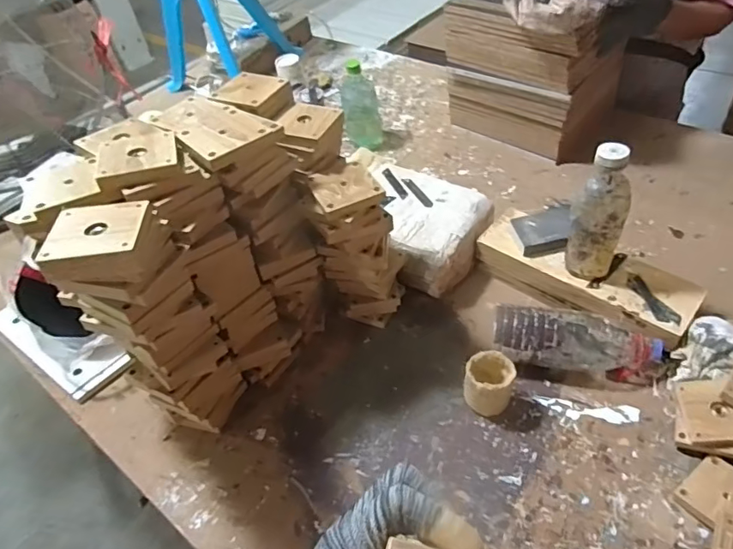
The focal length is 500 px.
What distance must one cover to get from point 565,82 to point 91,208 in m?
0.826

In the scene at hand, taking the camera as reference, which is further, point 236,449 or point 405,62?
point 405,62

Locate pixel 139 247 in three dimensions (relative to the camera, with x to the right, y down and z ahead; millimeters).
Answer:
(-208, -24, 469)

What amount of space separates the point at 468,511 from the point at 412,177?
585 mm

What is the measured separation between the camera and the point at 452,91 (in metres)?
1.151

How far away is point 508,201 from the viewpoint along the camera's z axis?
3.403 feet

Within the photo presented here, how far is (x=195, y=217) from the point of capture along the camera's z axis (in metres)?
0.571

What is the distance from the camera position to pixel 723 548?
0.526 metres

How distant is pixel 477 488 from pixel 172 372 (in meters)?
0.405

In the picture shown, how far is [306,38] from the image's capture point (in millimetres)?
1572

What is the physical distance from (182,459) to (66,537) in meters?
1.080

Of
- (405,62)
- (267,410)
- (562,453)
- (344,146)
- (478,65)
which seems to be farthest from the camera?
(405,62)

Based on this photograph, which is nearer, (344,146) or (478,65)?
(478,65)

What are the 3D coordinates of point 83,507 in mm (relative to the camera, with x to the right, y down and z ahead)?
(-830, 685, 1501)

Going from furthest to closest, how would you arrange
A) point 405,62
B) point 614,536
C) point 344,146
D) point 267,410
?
point 405,62 > point 344,146 > point 267,410 > point 614,536

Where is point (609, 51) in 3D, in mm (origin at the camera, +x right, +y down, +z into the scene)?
(478, -439, 983)

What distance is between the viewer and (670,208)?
0.959 m

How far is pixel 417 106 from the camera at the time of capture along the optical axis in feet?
4.262

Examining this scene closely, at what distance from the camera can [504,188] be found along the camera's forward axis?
41.52 inches

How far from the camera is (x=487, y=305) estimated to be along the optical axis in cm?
86.0

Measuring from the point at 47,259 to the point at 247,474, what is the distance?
0.378 metres

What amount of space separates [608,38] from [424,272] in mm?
595

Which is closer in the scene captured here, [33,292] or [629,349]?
[629,349]
